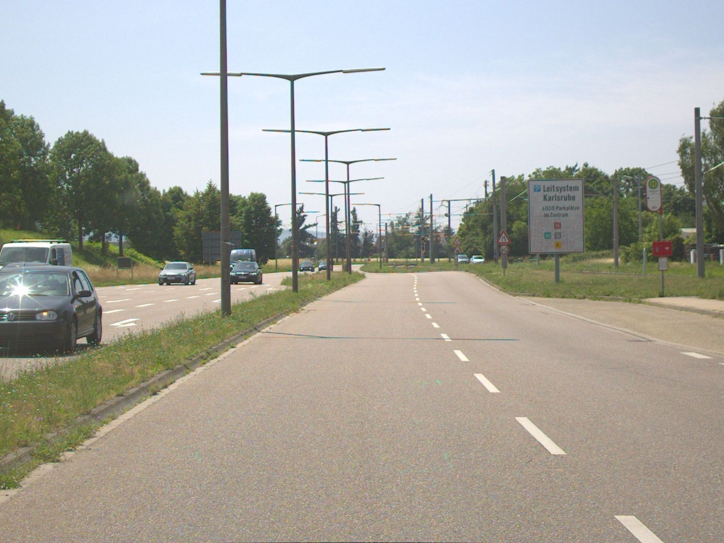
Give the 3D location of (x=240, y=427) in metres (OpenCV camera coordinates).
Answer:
(-1.11, 1.42, 14.20)

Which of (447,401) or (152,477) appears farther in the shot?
(447,401)

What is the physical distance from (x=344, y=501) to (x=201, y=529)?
1396 mm

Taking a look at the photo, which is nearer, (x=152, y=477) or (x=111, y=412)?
(x=152, y=477)

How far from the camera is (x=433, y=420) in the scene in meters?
15.0

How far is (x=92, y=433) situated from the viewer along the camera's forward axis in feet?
43.2

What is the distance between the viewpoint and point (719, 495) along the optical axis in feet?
33.6

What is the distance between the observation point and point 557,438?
1348cm

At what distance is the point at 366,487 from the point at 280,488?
1.93 feet

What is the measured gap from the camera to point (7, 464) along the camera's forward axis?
34.8 feet

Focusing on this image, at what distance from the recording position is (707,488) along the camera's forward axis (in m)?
10.5

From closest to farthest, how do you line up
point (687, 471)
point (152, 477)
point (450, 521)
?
1. point (450, 521)
2. point (152, 477)
3. point (687, 471)

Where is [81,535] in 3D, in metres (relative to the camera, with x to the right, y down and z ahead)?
(-1.58, 1.48, 8.74)

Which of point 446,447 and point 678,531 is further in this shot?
point 446,447

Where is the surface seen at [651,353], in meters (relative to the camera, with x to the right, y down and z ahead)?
(5.04, 1.42, 27.04)

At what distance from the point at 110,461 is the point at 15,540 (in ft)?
11.1

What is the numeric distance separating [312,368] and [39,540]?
13978 millimetres

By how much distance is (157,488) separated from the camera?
10.4 m

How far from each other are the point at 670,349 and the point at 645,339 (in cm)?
352

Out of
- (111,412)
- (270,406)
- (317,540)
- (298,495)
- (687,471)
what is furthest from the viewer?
(270,406)

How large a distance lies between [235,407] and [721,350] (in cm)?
1419

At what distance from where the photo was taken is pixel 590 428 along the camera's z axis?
1414cm

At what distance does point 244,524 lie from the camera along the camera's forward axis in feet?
29.4
